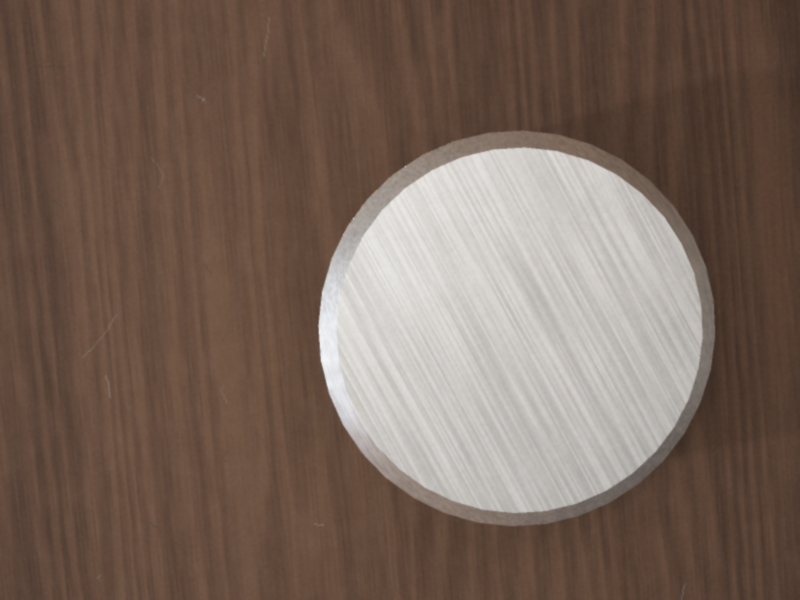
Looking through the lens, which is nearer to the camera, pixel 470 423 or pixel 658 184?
pixel 470 423

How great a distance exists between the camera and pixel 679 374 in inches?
7.70

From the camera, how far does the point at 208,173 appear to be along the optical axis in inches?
8.97

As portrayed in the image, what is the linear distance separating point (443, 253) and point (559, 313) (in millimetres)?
27

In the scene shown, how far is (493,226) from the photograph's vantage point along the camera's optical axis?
0.636ft

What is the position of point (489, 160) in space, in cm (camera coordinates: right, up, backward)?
(1.9, 2.9, -19.3)

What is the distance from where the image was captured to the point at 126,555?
0.233 meters

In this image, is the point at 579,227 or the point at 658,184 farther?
the point at 658,184

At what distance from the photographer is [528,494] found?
19.7 cm

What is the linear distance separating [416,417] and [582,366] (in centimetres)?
3.7

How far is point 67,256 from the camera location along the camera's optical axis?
22.9 cm

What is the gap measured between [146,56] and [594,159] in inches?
4.39

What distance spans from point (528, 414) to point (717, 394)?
0.206 feet

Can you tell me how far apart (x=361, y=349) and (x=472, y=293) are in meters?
0.026

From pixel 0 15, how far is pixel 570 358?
15.9 cm

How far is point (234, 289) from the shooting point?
0.753 ft

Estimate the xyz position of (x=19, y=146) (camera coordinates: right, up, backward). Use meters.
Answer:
(-0.093, 0.038, -0.227)

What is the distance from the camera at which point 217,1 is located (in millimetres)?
226

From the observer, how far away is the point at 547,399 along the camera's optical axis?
0.642 ft

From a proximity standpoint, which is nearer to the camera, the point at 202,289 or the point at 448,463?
the point at 448,463

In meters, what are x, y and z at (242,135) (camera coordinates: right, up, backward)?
(-0.039, 0.040, -0.227)
